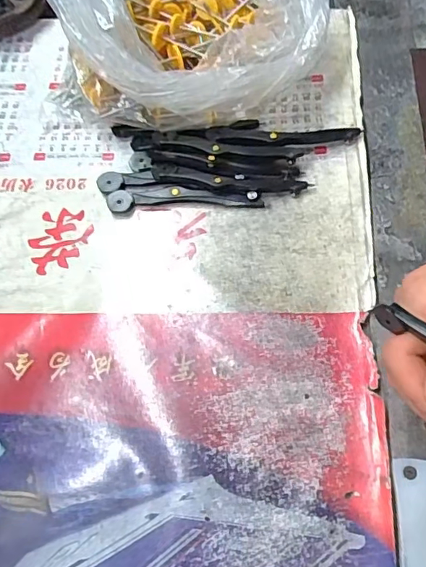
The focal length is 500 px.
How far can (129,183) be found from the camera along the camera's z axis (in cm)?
38.5

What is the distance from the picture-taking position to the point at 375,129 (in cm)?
38.7

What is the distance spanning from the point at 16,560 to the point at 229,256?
230 mm

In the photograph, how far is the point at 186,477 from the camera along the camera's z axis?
29.7 cm

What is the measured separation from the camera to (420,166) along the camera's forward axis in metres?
0.370

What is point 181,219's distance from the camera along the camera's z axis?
374mm

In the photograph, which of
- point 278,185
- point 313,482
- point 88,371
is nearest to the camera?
point 313,482

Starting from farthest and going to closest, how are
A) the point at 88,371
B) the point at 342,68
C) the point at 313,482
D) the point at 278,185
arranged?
the point at 342,68
the point at 278,185
the point at 88,371
the point at 313,482

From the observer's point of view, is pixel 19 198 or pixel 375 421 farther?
pixel 19 198

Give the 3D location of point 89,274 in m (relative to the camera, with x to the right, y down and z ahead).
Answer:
(-0.086, -0.005, 0.365)

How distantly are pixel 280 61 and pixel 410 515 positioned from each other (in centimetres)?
30.4

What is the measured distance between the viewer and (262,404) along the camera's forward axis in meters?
0.312

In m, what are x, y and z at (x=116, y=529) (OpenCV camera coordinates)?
(-0.056, 0.146, 0.291)

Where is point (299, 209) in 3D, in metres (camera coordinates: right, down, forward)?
(0.064, -0.053, 0.365)

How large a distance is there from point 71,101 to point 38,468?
0.894 ft

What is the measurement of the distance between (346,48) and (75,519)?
0.404 meters

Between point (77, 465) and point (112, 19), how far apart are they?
28.0 centimetres

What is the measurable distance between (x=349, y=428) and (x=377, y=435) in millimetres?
17

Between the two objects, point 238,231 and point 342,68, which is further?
point 342,68

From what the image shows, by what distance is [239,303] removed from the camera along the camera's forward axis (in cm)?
34.1

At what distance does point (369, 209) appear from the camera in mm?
358

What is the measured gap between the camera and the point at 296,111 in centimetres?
40.0

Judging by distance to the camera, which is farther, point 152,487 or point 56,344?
point 56,344
